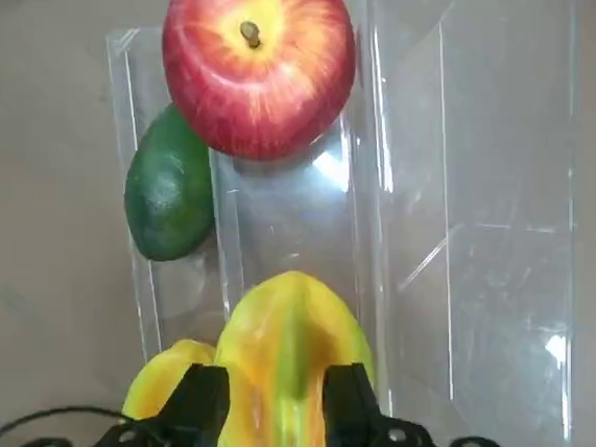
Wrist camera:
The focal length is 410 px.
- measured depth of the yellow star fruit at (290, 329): 17 centimetres
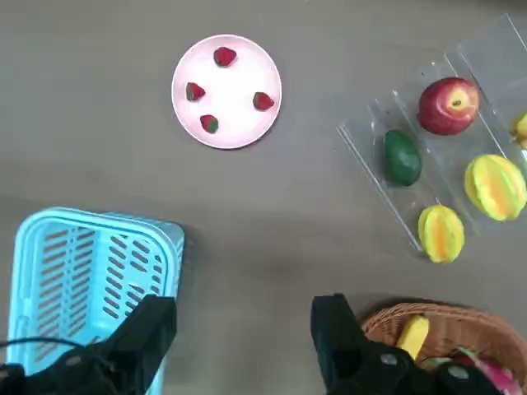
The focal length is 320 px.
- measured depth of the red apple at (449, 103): 43 centimetres
